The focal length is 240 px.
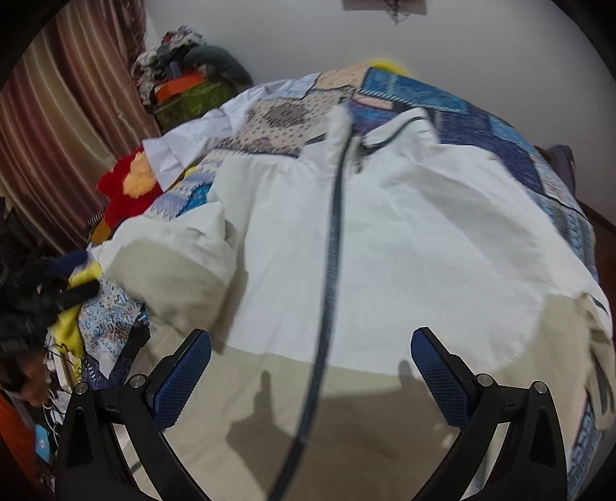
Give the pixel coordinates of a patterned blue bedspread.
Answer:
(501, 127)

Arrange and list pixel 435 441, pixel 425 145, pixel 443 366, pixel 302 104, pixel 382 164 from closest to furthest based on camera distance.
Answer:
pixel 443 366 → pixel 435 441 → pixel 425 145 → pixel 382 164 → pixel 302 104

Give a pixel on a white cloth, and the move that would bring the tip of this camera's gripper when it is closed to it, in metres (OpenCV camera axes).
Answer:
[193,143], offset (-0.301, -0.334, 0.367)

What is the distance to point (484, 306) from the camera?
14.3 cm

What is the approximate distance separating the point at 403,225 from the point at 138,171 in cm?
59.7

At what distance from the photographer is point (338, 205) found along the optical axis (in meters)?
0.24

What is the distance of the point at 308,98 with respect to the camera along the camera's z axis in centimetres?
47.3

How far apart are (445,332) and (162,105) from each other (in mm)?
1746

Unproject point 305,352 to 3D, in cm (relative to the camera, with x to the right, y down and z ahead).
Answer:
(-0.4, 7.7, 18.7)

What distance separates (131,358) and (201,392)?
16.7 centimetres

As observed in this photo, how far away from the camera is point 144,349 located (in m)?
0.24

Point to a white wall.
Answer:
(424, 42)

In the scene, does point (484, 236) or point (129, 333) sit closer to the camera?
point (484, 236)

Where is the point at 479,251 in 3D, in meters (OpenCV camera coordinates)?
(0.140, -0.007, 0.161)

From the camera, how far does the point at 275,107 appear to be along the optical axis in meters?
0.47

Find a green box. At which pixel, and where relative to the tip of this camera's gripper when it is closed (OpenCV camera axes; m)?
[191,93], offset (-0.728, -1.050, 0.904)

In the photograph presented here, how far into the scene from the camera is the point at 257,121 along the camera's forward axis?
1.532 feet

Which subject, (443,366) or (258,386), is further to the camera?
(258,386)

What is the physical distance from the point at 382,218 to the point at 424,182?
5.7cm

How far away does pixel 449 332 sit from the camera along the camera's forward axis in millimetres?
152

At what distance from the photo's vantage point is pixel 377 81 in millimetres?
435

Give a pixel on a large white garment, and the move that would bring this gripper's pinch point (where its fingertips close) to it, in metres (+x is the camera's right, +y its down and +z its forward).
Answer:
[404,239], offset (0.084, -0.055, 0.073)
